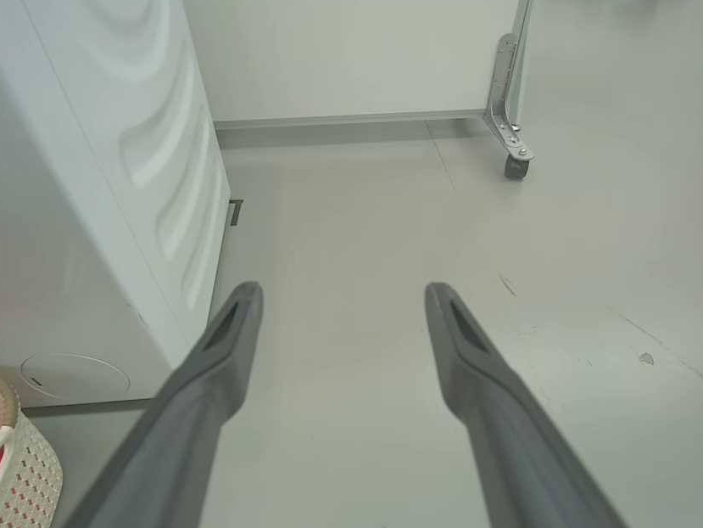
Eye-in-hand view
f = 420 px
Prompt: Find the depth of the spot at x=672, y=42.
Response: Approximately 1516mm.

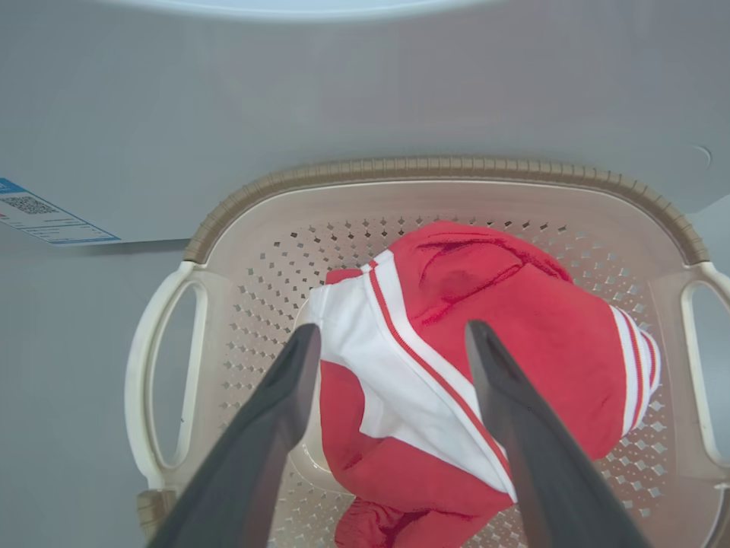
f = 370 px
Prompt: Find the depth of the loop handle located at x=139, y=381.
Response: Approximately 158mm.

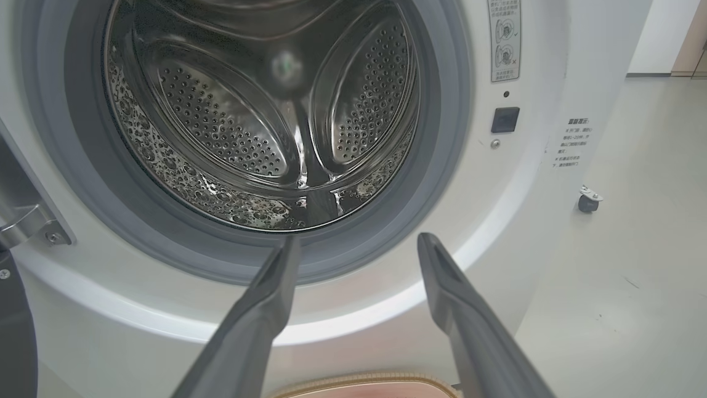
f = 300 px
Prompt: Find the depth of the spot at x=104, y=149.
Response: Approximately 233mm.

